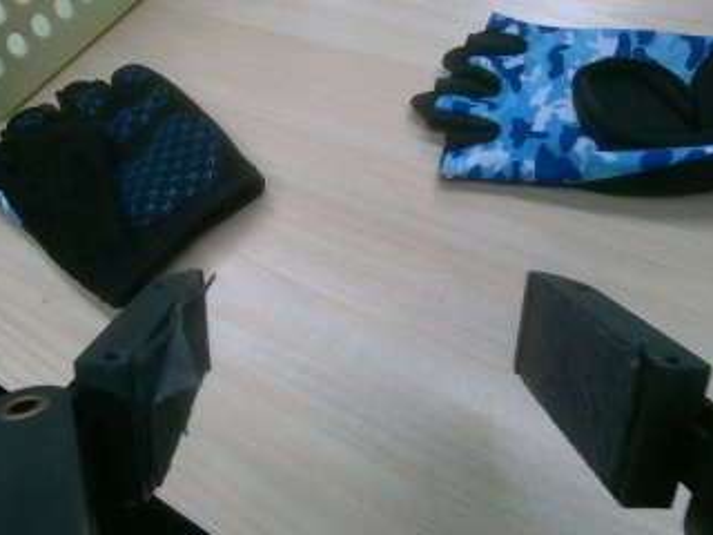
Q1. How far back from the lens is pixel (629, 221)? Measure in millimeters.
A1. 164

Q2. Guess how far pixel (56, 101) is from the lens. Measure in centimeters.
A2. 21.5

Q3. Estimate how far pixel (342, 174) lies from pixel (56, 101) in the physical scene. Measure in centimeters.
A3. 14.5

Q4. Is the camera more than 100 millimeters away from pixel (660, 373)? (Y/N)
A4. N

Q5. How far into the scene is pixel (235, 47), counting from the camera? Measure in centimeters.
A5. 22.8

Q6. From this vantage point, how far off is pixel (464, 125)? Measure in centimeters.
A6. 17.9

